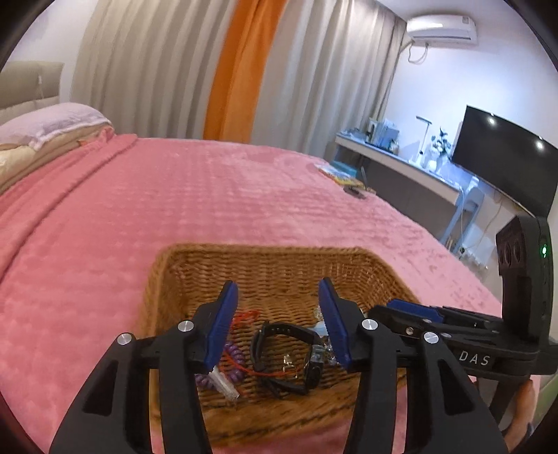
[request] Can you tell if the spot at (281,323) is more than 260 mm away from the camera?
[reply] no
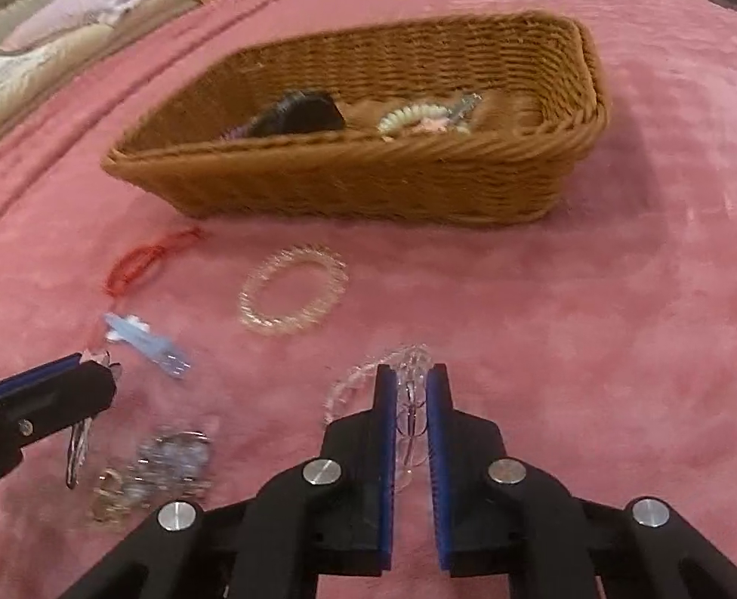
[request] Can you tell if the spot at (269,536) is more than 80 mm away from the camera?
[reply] no
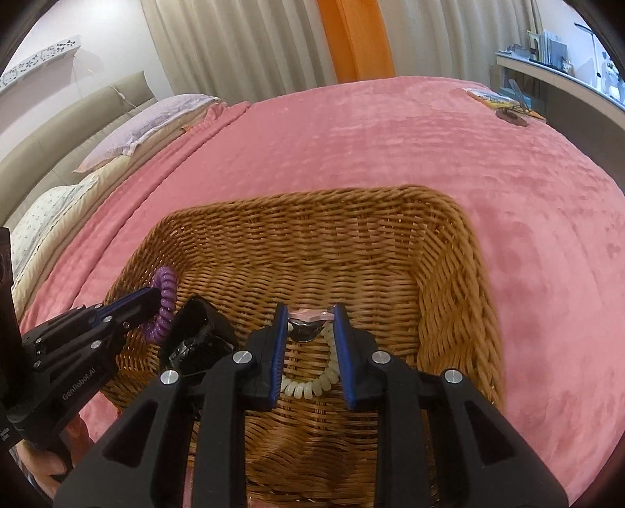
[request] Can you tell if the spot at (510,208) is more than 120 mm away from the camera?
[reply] yes
